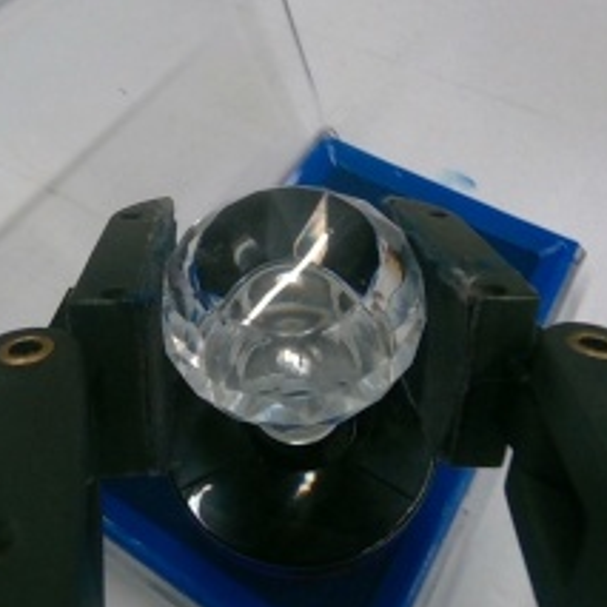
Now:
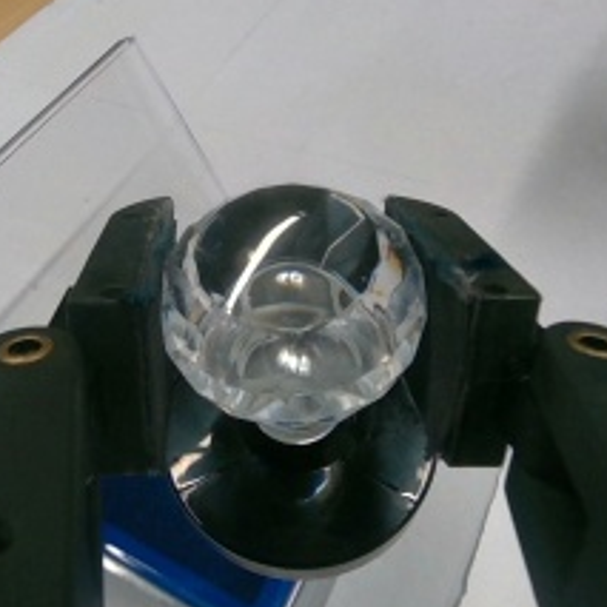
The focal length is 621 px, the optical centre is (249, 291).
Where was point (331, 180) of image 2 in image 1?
[431, 104]
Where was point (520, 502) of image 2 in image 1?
on the gripper
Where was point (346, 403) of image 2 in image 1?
moved
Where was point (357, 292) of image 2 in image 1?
moved
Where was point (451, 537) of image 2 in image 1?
hidden
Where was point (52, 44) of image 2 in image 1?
out of view
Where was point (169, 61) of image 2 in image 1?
out of view
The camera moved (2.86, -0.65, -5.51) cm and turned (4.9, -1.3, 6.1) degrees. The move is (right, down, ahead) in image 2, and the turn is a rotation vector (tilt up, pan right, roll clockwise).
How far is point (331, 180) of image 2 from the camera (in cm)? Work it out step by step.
Same point in image 1: (431, 104)
Lens distortion: small
Corrected for the turn = (431, 104) rotated by (-4.9, 1.3, -6.1) degrees = (424, 141)
Shift in x = 424 - 331 = 93 px
Pixels from centre = 424 - 249 = 175 px
Depth = (focal length × move right - pixels from centre × move ahead) / shift = (621 × 2.86 - 175 × (-5.51)) / 93 = (1776.06 - (-964.25)) / 93 = 2740.31 / 93 = 29.5 cm
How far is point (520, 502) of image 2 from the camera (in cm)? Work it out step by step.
Same point in image 1: it moves with the camera, so can't triangulate
Depth by eye ≈ 8.1 cm
